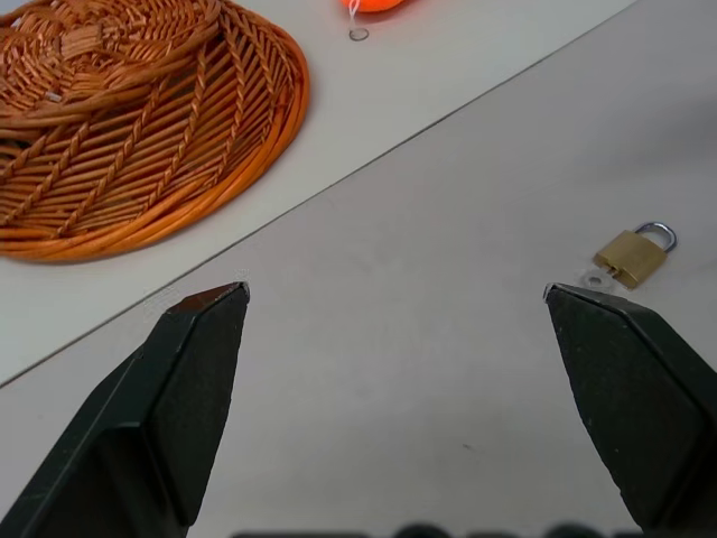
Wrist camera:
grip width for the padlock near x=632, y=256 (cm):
2.4
